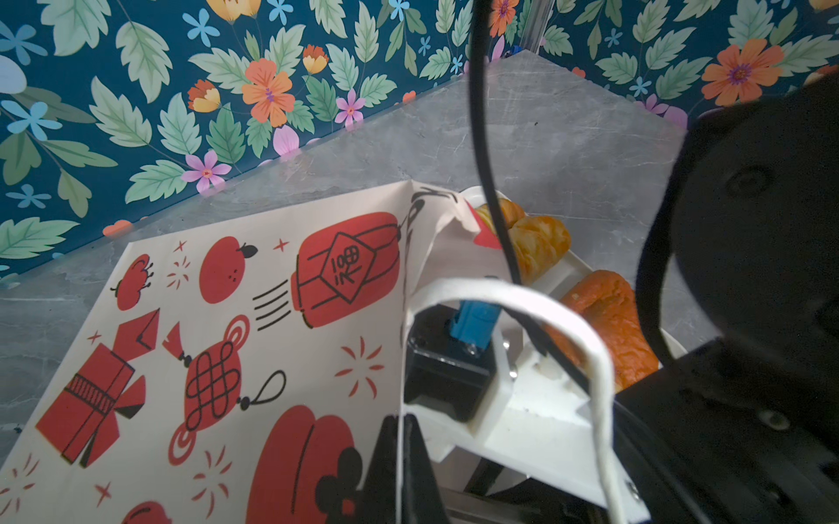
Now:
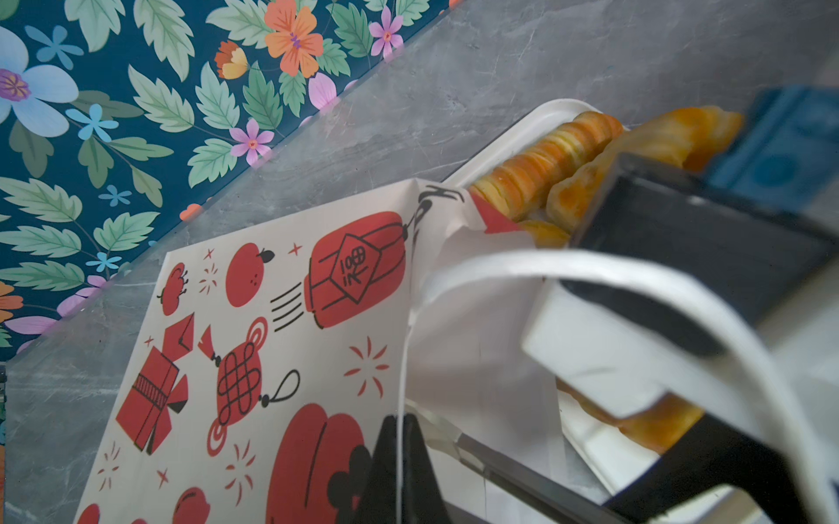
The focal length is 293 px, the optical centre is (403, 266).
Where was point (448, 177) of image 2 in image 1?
hidden
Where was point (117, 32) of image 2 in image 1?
[92, 46]
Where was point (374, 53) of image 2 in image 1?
[337, 120]
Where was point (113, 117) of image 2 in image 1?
[58, 118]
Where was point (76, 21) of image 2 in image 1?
[50, 26]
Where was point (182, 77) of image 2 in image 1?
[150, 100]
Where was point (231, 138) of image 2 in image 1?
[186, 164]
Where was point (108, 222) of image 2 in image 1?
[7, 223]
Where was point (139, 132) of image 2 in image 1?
[83, 138]
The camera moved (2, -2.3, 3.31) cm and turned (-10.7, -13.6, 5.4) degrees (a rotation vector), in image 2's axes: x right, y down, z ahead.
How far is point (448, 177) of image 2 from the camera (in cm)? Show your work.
Match in image 1: hidden, so can't triangulate
Depth by eye ≈ 32.4 cm
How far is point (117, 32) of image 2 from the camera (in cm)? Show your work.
Match in image 1: (92, 46)
Lens distortion: small, but non-square pixels can throw off triangulation
Depth by eye ≈ 28.3 cm
